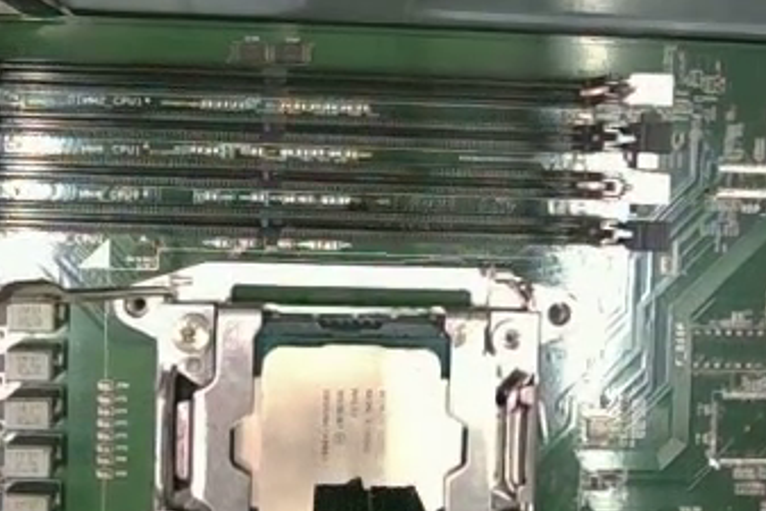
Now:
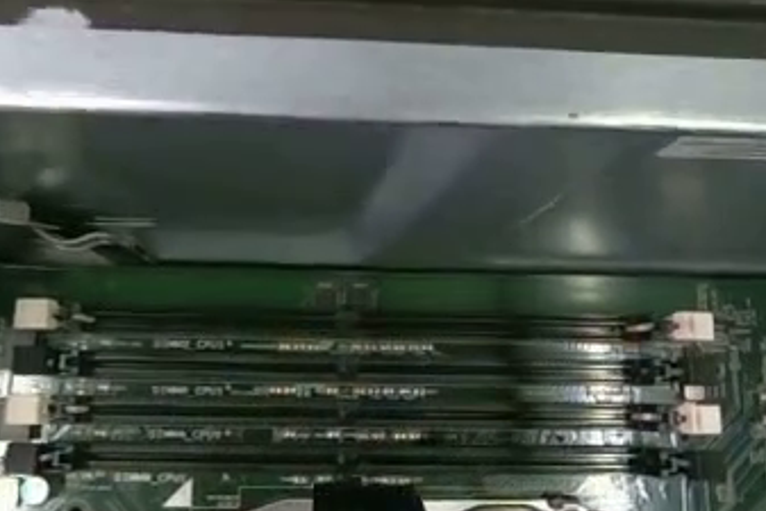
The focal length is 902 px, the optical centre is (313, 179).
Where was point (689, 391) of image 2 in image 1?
[642, 160]
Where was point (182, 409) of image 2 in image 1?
[96, 168]
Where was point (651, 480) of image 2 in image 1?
[590, 250]
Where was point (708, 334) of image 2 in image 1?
[667, 99]
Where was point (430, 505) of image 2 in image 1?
[357, 271]
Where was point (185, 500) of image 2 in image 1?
[102, 262]
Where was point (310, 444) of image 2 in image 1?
[233, 206]
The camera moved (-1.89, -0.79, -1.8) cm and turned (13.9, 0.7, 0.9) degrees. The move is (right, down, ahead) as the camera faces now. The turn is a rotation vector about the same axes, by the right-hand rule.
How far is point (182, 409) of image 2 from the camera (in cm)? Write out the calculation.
Match in image 1: (96, 168)
Lens distortion: small
Without the rotation = (96, 168) rotated by (-13.9, -0.7, -0.9) degrees = (80, 395)
Parallax in x = 80 - 182 = -102 px
Pixels from centre = 80 - 313 = -233 px
Depth = (focal length * move right - pixels from centre * move ahead) / parallax = (902 * (-1.89) - (-233) * (-1.8)) / (-102) = (-1704.78 - 419.4) / (-102) = -2124.18 / (-102) = 20.8 cm
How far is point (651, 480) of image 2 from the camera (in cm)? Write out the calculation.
Match in image 1: (590, 250)
Lens distortion: small
Without the rotation = (590, 250) rotated by (-13.9, -0.7, -0.9) degrees = (594, 474)
Parallax in x = 594 - 651 = -57 px
Pixels from centre = 594 - 313 = 281 px
Depth = (focal length * move right - pixels from centre * move ahead) / parallax = (902 * (-1.89) - 281 * (-1.8)) / (-57) = (-1704.78 - (-505.8)) / (-57) = -1198.98 / (-57) = 21.0 cm
